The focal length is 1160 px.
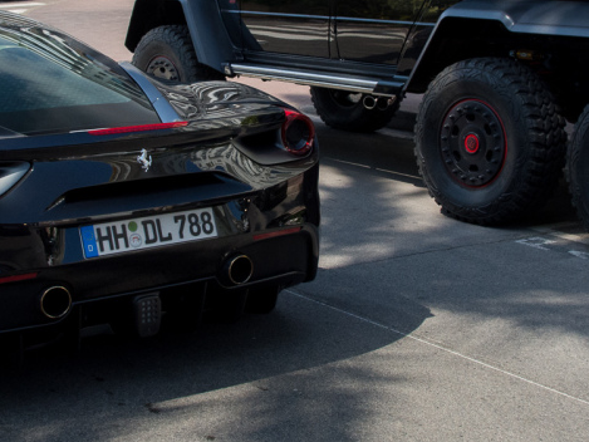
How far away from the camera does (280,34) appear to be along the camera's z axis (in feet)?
25.8

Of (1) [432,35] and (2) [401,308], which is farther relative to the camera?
(1) [432,35]

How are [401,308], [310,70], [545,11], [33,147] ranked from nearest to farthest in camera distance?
[33,147], [401,308], [545,11], [310,70]

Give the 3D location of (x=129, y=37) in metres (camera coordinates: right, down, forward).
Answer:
(-1.29, -1.45, 9.04)

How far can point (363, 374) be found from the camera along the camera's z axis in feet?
14.0

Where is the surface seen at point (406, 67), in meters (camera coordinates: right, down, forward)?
(0.68, -0.94, 7.03)

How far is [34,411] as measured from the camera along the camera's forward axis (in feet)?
12.9

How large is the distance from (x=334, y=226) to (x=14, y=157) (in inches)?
118

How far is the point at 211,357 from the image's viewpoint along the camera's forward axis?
4.43 m

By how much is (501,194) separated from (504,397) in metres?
2.36

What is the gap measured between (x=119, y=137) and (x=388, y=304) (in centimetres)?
170

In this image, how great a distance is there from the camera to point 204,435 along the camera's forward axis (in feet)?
12.3

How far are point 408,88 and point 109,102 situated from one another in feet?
9.61

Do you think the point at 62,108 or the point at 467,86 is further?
the point at 467,86

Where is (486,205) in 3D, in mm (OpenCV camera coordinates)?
(1045, -90, 6383)

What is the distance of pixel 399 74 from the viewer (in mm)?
7046

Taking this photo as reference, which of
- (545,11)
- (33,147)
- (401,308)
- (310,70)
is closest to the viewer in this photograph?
(33,147)

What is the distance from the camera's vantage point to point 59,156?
3733 millimetres

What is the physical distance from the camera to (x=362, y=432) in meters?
3.77

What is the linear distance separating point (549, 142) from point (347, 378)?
7.96ft

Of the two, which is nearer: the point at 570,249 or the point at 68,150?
the point at 68,150

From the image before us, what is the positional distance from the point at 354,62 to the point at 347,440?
4027mm

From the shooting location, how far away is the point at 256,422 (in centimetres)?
384
